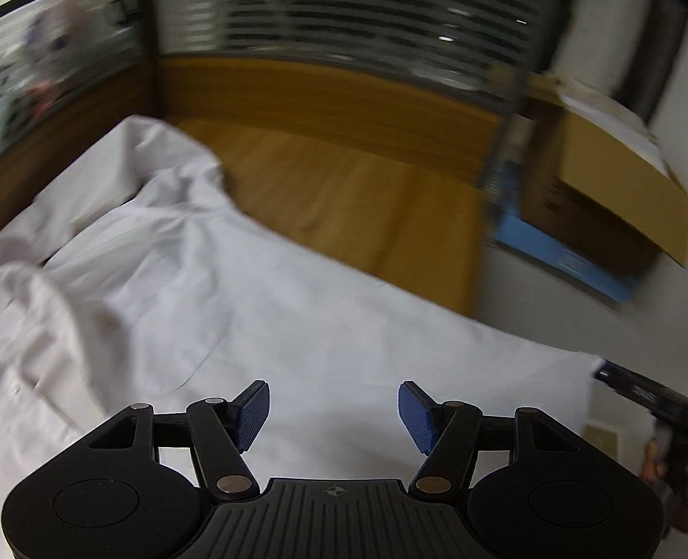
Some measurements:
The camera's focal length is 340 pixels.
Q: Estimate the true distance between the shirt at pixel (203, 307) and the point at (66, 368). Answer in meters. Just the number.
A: 0.150
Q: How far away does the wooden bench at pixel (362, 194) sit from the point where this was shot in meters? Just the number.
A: 0.403
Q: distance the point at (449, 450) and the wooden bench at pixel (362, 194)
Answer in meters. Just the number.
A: 0.362
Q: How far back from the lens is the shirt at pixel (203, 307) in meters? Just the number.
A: 0.277
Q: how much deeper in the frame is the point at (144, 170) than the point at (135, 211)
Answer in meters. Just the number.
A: 0.045
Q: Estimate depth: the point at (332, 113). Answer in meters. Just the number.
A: 0.441
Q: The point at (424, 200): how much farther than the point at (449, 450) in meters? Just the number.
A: 0.336
